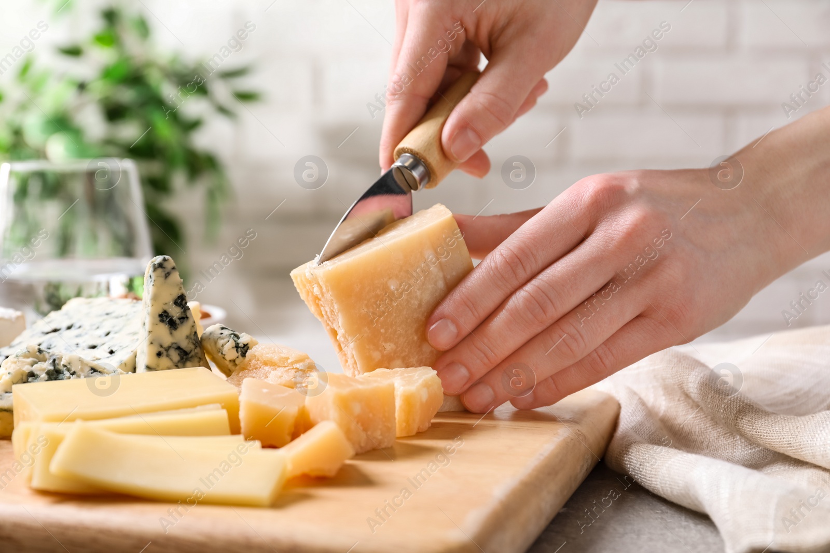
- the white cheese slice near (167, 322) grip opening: 21 millimeters
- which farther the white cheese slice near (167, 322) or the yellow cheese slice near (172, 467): The white cheese slice
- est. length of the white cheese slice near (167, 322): 44 millimeters
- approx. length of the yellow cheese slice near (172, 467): 70 millimeters
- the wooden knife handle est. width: 23 millimeters
